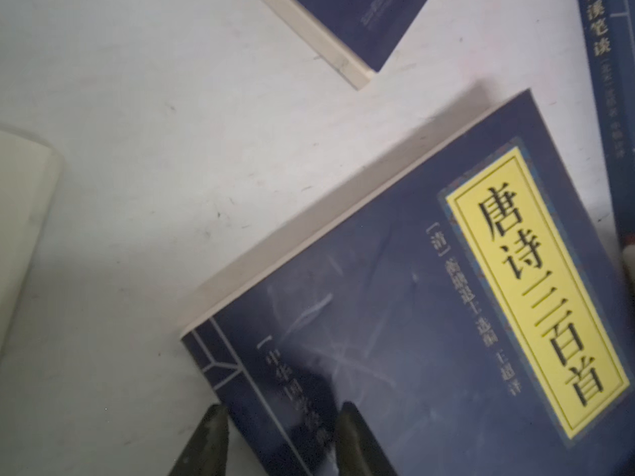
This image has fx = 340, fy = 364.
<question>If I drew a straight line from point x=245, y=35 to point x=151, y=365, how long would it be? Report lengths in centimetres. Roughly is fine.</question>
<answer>9 cm</answer>
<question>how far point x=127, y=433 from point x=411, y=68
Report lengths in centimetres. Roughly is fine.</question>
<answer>13 cm</answer>
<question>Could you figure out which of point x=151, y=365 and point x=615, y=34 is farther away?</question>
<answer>point x=615, y=34</answer>
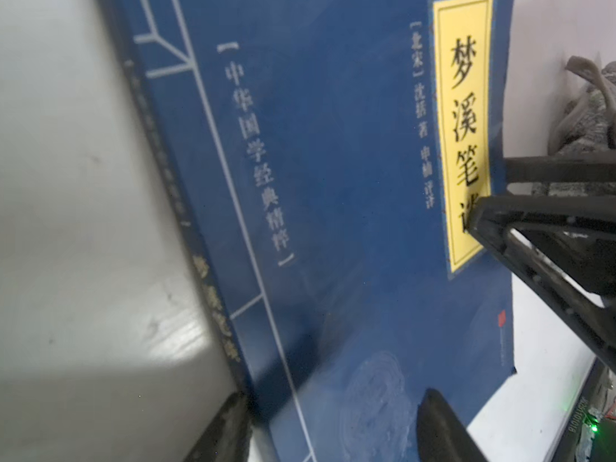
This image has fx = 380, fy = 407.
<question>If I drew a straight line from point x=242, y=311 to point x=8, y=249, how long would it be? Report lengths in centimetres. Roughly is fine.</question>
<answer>5 cm</answer>
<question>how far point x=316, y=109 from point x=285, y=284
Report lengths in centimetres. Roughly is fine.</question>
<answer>4 cm</answer>
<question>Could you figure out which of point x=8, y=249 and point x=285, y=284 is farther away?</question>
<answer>point x=285, y=284</answer>
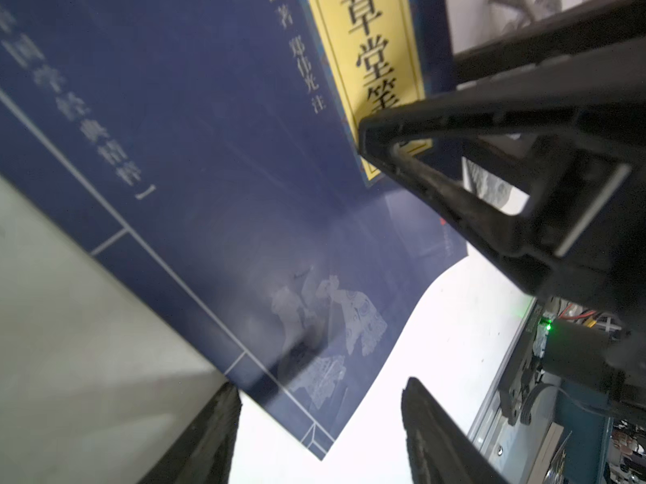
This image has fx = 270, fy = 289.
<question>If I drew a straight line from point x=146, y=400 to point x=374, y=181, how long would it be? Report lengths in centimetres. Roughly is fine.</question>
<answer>11 cm</answer>
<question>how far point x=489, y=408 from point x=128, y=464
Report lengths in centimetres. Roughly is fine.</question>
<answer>32 cm</answer>
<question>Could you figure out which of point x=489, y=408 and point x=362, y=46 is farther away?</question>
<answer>point x=489, y=408</answer>
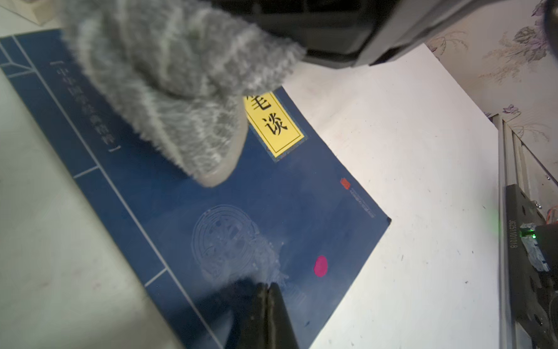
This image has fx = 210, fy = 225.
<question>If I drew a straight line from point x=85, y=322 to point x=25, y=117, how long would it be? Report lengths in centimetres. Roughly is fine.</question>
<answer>8 cm</answer>
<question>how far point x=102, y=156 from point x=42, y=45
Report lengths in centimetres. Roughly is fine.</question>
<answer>6 cm</answer>
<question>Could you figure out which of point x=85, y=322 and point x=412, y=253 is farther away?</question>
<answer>point x=412, y=253</answer>
